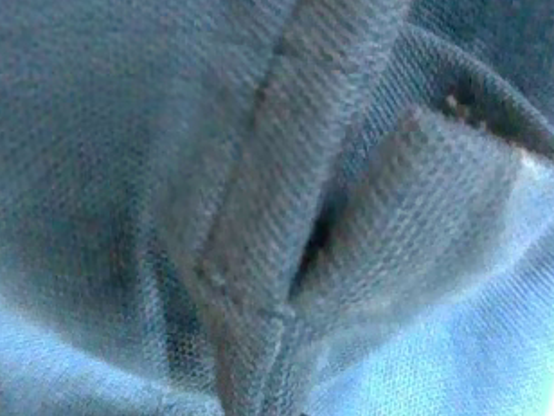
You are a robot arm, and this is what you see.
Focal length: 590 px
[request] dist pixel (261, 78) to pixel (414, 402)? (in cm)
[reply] 7.0 cm
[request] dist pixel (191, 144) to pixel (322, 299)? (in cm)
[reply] 3.5 cm
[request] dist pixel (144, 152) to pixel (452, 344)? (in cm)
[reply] 6.8 cm
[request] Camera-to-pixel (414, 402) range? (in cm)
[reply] 11.5 cm
